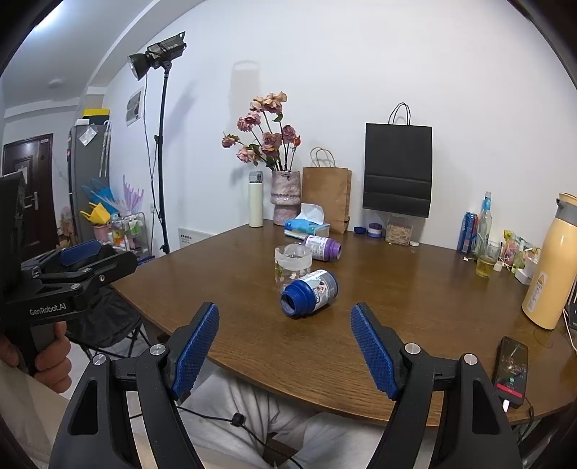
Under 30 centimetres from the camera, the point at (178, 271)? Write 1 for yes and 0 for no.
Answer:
0
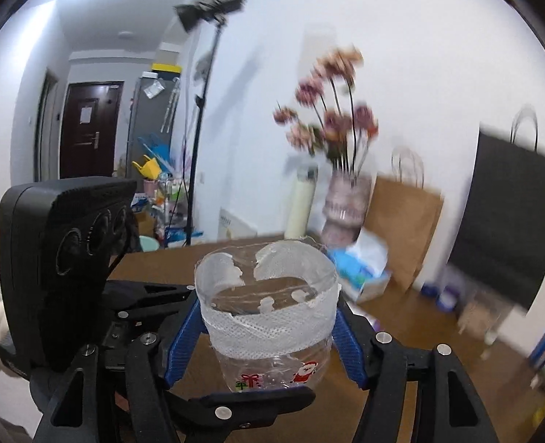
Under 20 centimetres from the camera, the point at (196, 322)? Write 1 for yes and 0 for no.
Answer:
1
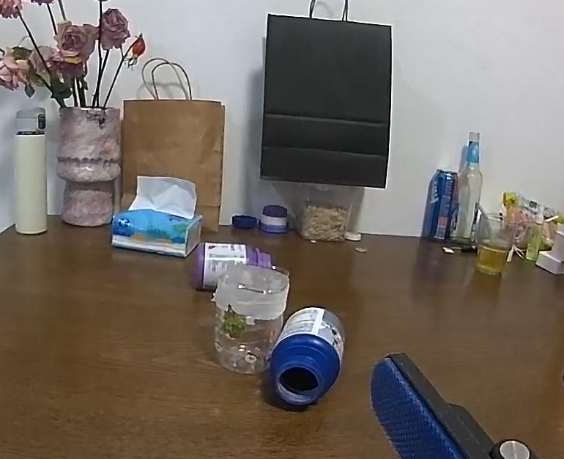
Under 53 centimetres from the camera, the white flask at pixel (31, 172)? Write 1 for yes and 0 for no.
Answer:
0
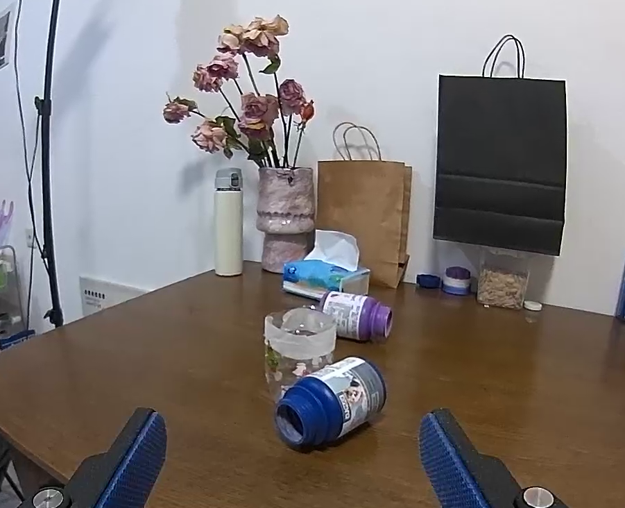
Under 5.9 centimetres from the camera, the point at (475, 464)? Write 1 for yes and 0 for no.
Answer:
0
